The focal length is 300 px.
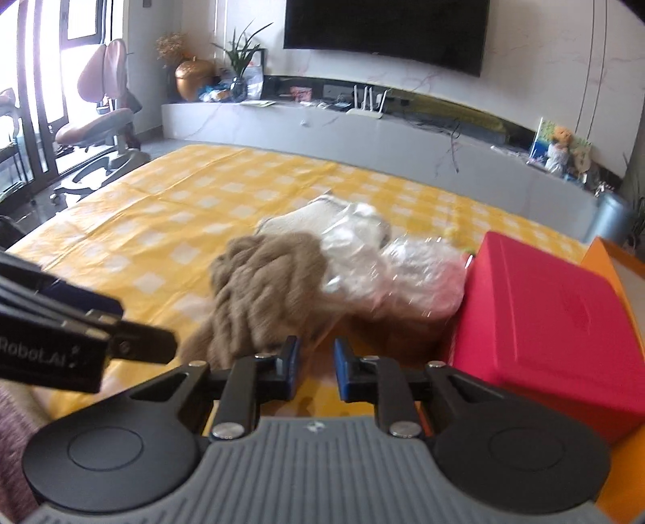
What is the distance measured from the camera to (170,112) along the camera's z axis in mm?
1962

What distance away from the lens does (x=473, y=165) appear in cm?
138.1

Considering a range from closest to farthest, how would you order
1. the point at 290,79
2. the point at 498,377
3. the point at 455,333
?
the point at 498,377, the point at 455,333, the point at 290,79

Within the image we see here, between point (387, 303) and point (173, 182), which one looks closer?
point (387, 303)

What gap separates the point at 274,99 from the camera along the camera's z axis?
1.805 meters

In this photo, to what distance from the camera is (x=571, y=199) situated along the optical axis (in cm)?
120.2

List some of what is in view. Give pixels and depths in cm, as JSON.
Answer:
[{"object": "red box", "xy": [556, 318], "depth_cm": 11.1}]

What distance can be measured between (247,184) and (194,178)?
0.347ft

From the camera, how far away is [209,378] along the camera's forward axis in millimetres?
84

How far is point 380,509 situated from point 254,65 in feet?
7.517

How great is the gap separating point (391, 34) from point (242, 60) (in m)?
1.003

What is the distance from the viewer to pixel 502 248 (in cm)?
15.5

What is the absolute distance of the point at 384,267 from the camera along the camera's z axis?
177 mm

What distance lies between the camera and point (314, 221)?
26.4cm

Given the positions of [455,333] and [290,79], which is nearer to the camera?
[455,333]

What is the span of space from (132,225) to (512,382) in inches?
17.01

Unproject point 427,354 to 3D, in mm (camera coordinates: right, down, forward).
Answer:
(80, 61, 209)

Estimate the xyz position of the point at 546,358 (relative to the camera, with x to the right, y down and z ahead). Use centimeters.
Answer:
(9.3, 3.5, 9.3)
